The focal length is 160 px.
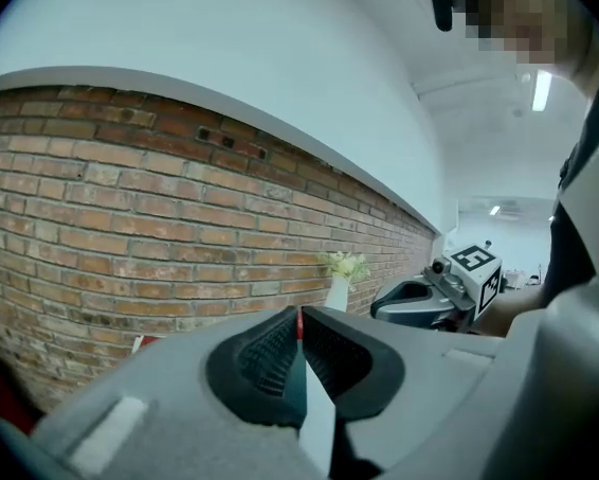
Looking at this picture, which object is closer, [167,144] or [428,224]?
[167,144]

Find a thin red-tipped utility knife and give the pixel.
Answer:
[300,331]

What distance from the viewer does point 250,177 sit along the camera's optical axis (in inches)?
18.90

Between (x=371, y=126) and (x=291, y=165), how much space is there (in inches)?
17.28

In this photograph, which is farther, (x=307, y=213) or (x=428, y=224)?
(x=428, y=224)

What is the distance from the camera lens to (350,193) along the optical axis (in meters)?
0.779

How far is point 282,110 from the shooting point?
356mm

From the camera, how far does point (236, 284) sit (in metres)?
0.502

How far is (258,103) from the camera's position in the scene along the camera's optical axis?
1.041 feet

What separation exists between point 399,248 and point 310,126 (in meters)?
1.272

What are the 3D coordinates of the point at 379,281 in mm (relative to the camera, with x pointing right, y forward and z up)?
(591, 1110, -311)

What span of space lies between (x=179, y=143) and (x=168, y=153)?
0.041 m

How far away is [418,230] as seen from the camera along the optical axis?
1604 millimetres

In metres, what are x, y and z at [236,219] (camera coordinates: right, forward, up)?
(-0.197, 0.475, 0.062)

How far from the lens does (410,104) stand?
2.925ft

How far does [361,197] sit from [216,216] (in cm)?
73.2

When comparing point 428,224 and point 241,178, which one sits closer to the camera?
point 241,178

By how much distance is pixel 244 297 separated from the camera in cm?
52.5
